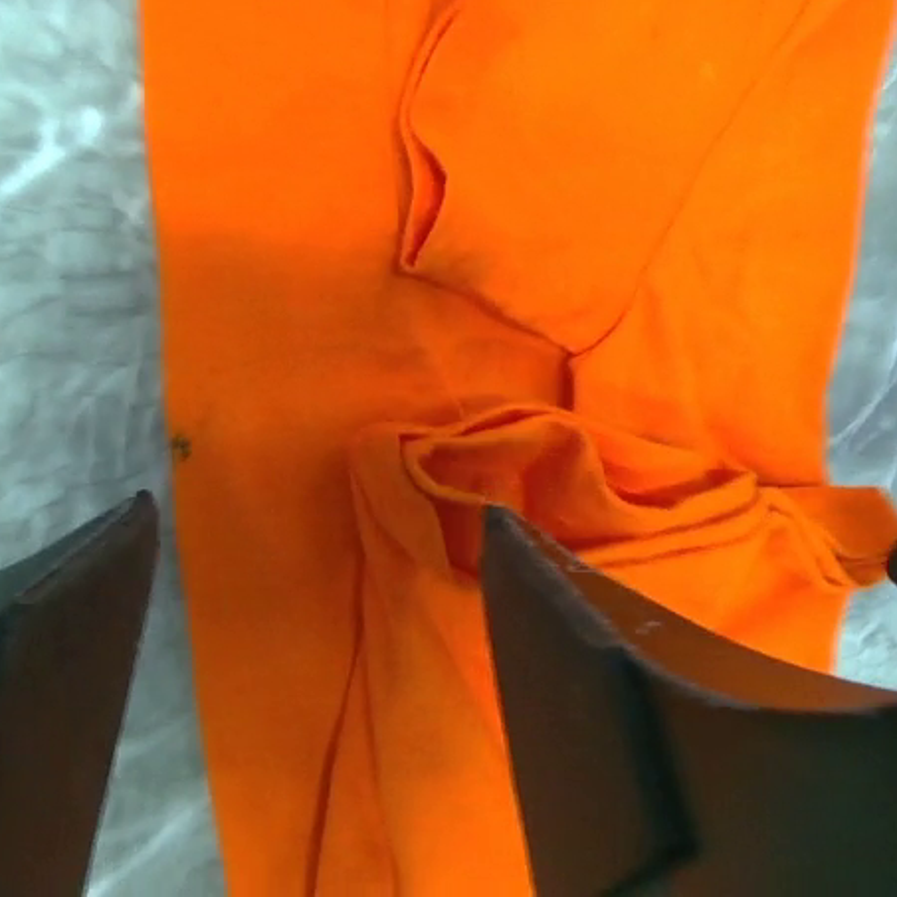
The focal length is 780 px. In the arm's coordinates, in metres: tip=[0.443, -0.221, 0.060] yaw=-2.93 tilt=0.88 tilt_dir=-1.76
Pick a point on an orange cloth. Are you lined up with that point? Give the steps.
Orange cloth: pixel (505, 208)
Spot straight below the gripper: (255, 488)
Error right in the picture ~ 0.062 m
Error up in the picture ~ 0.069 m
Picture right, in the arm's axes = (cos(yaw), sin(yaw)) = (cos(-2.93), sin(-2.93)) = (-0.978, -0.210)
Picture up, in the arm's axes = (-sin(yaw), cos(yaw)) = (0.210, -0.978)
Move = error right * picture right + error up * picture up = 0.062 * (-0.978, -0.210) + 0.069 * (0.210, -0.978) = (-0.046, -0.081) m
Target = tip + move = (0.443, -0.221) + (-0.046, -0.081) = (0.397, -0.302) m
Distance to move = sqrt((-0.046)**2 + (-0.081)**2) = 0.093 m
Lined up (within 0.02 m)? 0.093 >= 0.02, so no
